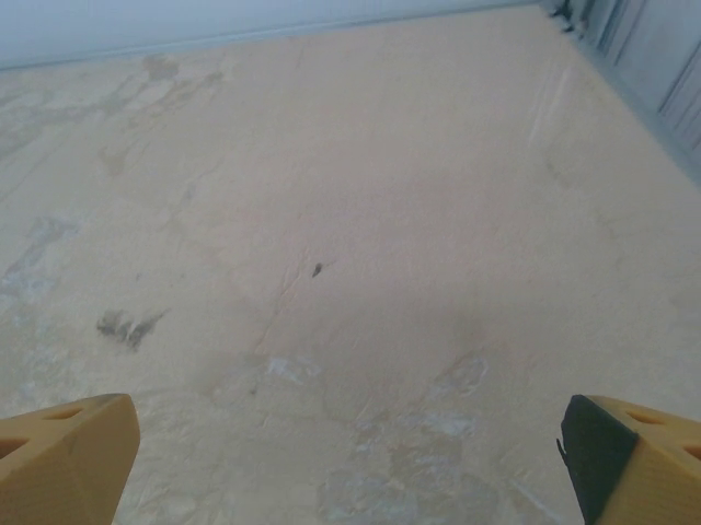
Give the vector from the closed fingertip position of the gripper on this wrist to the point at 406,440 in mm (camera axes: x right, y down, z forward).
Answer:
(23, 39, 81)

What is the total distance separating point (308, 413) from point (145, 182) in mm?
186

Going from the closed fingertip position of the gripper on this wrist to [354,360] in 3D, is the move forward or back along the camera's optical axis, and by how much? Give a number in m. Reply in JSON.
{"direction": "forward", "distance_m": 0.102}

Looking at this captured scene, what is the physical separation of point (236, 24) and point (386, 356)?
15.97 inches

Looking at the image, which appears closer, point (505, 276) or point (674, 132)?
point (505, 276)

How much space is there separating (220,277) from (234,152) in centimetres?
10.0

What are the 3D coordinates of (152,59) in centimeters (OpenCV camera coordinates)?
(-16.7, -17.2, 36.6)

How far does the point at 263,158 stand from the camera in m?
0.282

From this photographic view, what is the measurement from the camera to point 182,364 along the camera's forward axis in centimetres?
20.0

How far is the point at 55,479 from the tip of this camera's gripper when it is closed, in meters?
0.054

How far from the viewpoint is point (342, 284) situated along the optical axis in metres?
0.220

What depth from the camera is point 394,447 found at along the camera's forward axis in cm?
17.3

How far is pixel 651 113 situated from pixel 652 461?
0.377m

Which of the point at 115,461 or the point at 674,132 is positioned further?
the point at 674,132

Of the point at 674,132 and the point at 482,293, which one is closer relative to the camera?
the point at 482,293

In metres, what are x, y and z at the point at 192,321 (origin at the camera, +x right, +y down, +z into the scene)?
(-0.077, 0.030, 0.213)

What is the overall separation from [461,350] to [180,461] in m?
0.129

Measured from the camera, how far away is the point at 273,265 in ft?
0.755

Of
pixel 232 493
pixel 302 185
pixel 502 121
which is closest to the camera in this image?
pixel 232 493

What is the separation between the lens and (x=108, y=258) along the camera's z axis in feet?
0.786

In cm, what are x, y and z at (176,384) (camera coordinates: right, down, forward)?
(-7.7, 5.6, 19.4)

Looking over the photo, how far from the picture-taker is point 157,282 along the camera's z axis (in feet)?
0.748

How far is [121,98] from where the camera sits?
1.093 feet

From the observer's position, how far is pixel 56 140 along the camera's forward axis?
307 millimetres

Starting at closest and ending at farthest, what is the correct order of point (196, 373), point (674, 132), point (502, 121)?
point (196, 373) → point (502, 121) → point (674, 132)

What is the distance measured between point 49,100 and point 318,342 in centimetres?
30.9

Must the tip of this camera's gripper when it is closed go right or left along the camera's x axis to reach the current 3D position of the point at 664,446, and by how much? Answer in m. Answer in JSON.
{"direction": "right", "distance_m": 0.050}
